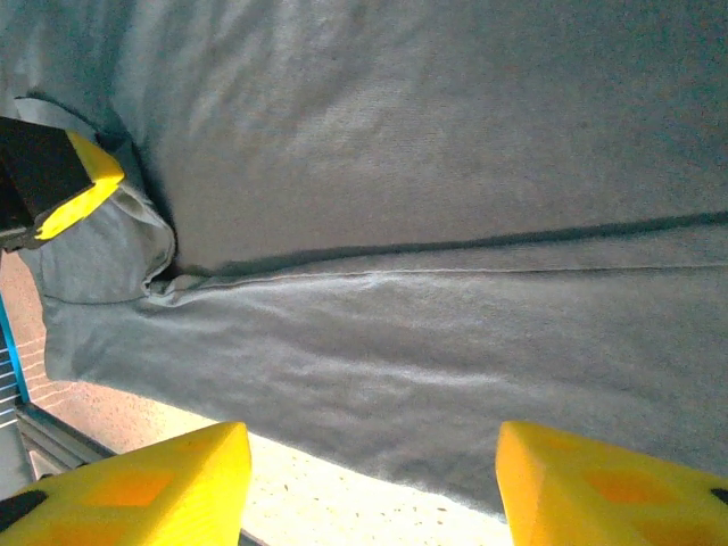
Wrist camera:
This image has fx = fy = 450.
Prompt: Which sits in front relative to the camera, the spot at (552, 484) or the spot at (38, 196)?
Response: That would be the spot at (552, 484).

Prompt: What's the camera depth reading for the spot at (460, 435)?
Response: It's roughly 217 mm from the lens.

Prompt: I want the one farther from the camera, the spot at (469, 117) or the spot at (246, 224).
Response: The spot at (246, 224) is further away.

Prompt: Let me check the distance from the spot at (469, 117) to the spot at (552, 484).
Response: Estimated: 147 mm.

